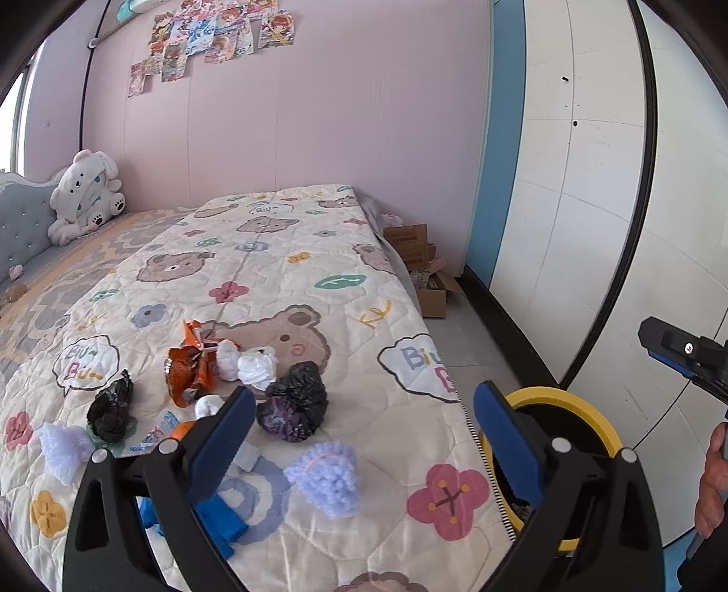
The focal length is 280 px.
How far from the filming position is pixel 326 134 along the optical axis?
1334 millimetres

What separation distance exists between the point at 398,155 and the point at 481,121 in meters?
0.575

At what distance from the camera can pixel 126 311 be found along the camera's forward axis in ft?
1.404

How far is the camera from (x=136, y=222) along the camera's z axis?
1.165 m

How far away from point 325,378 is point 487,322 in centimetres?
133.3

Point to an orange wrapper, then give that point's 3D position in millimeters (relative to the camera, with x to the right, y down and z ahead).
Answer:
(191, 369), at (-211, 73, 291)

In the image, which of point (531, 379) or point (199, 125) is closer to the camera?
point (531, 379)

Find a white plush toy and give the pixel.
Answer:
(84, 196)

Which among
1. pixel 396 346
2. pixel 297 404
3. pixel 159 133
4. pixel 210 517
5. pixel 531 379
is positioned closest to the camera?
pixel 210 517

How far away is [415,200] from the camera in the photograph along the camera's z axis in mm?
1564

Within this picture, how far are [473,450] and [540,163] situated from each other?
3.900 ft

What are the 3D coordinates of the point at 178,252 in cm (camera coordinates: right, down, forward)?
(-57.1, -17.6, 70.8)

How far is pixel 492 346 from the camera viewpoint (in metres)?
1.342

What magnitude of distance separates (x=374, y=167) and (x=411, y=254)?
1.809 ft

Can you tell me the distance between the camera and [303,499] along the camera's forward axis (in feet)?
0.659

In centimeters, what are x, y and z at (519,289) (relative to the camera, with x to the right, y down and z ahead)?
(71.6, -9.4, 115.0)

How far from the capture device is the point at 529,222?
40.98 inches

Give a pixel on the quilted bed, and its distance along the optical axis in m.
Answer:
[282,283], 0.564 m

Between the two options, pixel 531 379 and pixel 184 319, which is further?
pixel 531 379

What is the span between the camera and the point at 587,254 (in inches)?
27.94
